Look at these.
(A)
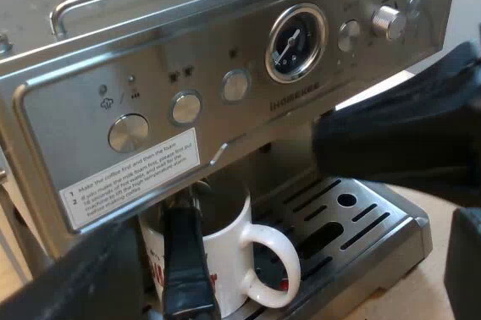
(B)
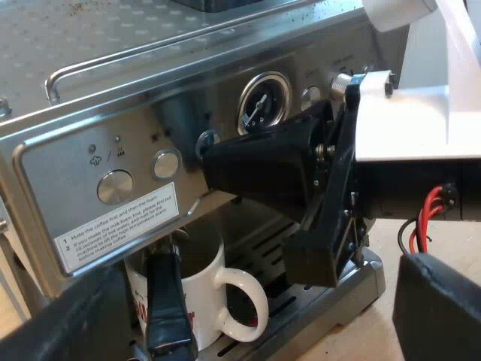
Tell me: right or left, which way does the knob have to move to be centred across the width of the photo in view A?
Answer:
left
